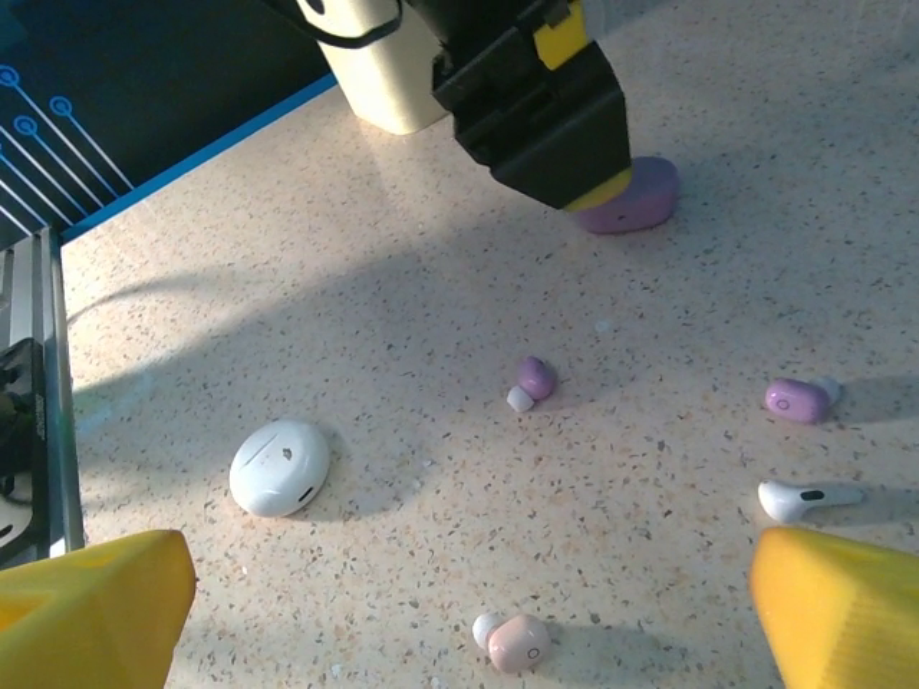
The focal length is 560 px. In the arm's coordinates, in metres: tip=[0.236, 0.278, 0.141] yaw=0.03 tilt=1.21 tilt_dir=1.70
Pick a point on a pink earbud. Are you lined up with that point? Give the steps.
Pink earbud: at (516, 640)
Spot straight below the gripper: below the image
Error right in the image ≈ -0.016 m
Error up in the image ≈ 0.019 m
Image right, in the arm's axes = (cos(yaw), sin(yaw)) = (cos(0.03), sin(0.03)) = (1.000, 0.030)
Image up, in the arm's axes = (-sin(yaw), cos(yaw)) = (-0.030, 1.000)
Move = error right × image right + error up × image up = -0.016 × (1.000, 0.030) + 0.019 × (-0.030, 1.000) = (-0.017, 0.019) m
New position = tip + move = (0.236, 0.278) + (-0.017, 0.019) = (0.219, 0.297) m
Distance to move = √((-0.017)² + 0.019²) = 0.025 m
Lined up (within 0.02 m)? 0.025 ≥ 0.02, so no
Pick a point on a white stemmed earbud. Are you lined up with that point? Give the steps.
White stemmed earbud: at (804, 497)
Spot straight below the gripper: below the image
Error right in the image ≈ 0.088 m
Error up in the image ≈ 0.054 m
Image right, in the arm's axes = (cos(yaw), sin(yaw)) = (cos(0.03), sin(0.03)) = (1.000, 0.030)
Image up, in the arm's axes = (-sin(yaw), cos(yaw)) = (-0.030, 1.000)
Move = error right × image right + error up × image up = 0.088 × (1.000, 0.030) + 0.054 × (-0.030, 1.000) = (0.086, 0.057) m
New position = tip + move = (0.236, 0.278) + (0.086, 0.057) = (0.322, 0.335) m
Distance to move = √(0.086² + 0.057²) = 0.103 m
Lined up (within 0.02 m)? 0.103 ≥ 0.02, so no
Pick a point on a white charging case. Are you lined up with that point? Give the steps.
White charging case: at (280, 465)
Spot straight below the gripper: below the image
Error right in the image ≈ -0.121 m
Error up in the image ≈ 0.100 m
Image right, in the arm's axes = (cos(yaw), sin(yaw)) = (cos(0.03), sin(0.03)) = (1.000, 0.030)
Image up, in the arm's axes = (-sin(yaw), cos(yaw)) = (-0.030, 1.000)
Move = error right × image right + error up × image up = -0.121 × (1.000, 0.030) + 0.100 × (-0.030, 1.000) = (-0.124, 0.096) m
New position = tip + move = (0.236, 0.278) + (-0.124, 0.096) = (0.112, 0.374) m
Distance to move = √((-0.124)² + 0.096²) = 0.157 m
Lined up (within 0.02 m)? 0.157 ≥ 0.02, so no
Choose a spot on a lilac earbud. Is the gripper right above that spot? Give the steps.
Lilac earbud: at (532, 379)
Spot straight below the gripper: below the image
Error right in the image ≈ -0.001 m
Error up in the image ≈ 0.128 m
Image right, in the arm's axes = (cos(yaw), sin(yaw)) = (cos(0.03), sin(0.03)) = (1.000, 0.030)
Image up, in the arm's axes = (-sin(yaw), cos(yaw)) = (-0.030, 1.000)
Move = error right × image right + error up × image up = -0.001 × (1.000, 0.030) + 0.128 × (-0.030, 1.000) = (-0.005, 0.128) m
New position = tip + move = (0.236, 0.278) + (-0.005, 0.128) = (0.231, 0.406) m
Distance to move = √((-0.005)² + 0.128²) = 0.128 m
Lined up (within 0.02 m)? 0.128 ≥ 0.02, so no
